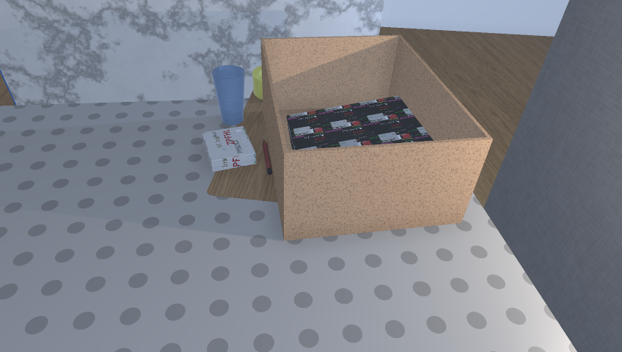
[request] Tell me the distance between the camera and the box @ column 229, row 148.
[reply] From where the picture was taken, the box @ column 229, row 148 is about 79.9 cm away.
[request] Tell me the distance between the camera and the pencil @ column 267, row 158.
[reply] From where the picture was taken, the pencil @ column 267, row 158 is about 80.9 cm away.
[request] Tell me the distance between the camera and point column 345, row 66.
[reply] From where the picture was taken, point column 345, row 66 is about 92.0 cm away.
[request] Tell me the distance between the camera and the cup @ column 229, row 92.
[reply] From where the picture was taken, the cup @ column 229, row 92 is about 85.3 cm away.
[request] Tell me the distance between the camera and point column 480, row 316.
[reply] From where the picture was taken, point column 480, row 316 is about 56.8 cm away.
